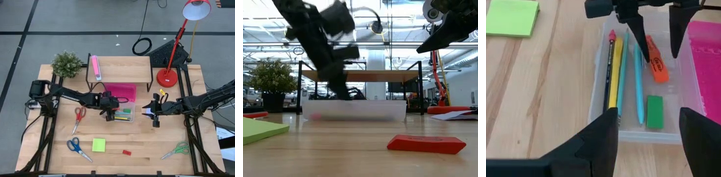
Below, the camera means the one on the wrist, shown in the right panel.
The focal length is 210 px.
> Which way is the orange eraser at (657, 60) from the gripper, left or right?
Right, I think.
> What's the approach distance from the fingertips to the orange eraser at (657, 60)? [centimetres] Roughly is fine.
Something like 22 cm.
